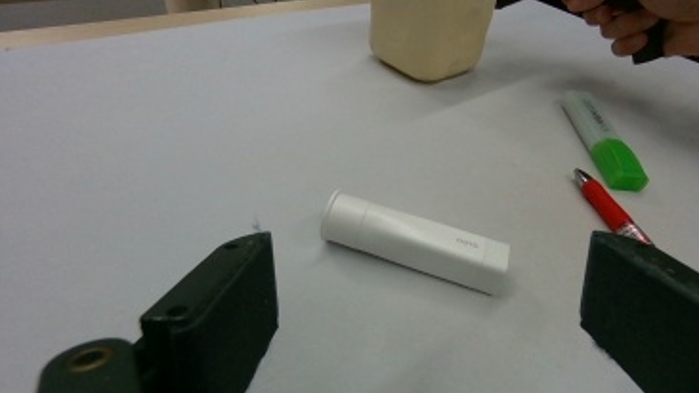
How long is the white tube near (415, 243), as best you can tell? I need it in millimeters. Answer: I make the white tube near (415, 243) about 89 millimeters.
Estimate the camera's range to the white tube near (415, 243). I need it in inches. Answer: 7.6 inches, roughly.
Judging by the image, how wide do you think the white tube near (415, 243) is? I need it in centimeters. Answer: Probably around 2.5 centimeters.
